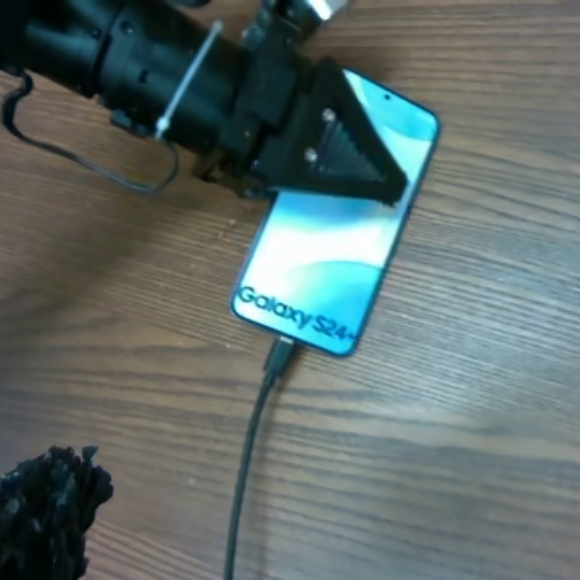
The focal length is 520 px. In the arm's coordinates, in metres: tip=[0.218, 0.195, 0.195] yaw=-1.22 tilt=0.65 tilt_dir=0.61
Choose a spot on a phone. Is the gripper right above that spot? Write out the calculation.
Phone: pixel (326, 244)
Where the gripper would land: (421, 422)
Gap right in the picture ≈ -0.052 m
Gap up in the picture ≈ 0.100 m
Picture right, in the arm's axes = (cos(yaw), sin(yaw)) = (cos(-1.22), sin(-1.22)) = (0.344, -0.939)
Picture up, in the arm's axes = (-sin(yaw), cos(yaw)) = (0.939, 0.344)
Move = gap right * picture right + gap up * picture up = -0.052 * (0.344, -0.939) + 0.100 * (0.939, 0.344) = (0.076, 0.083) m
Target = tip + move = (0.218, 0.195) + (0.076, 0.083) = (0.294, 0.278) m
Distance to move = sqrt(0.076^2 + 0.083^2) = 0.113 m
Lined up (within 0.02 m)? 0.113 >= 0.02, so no
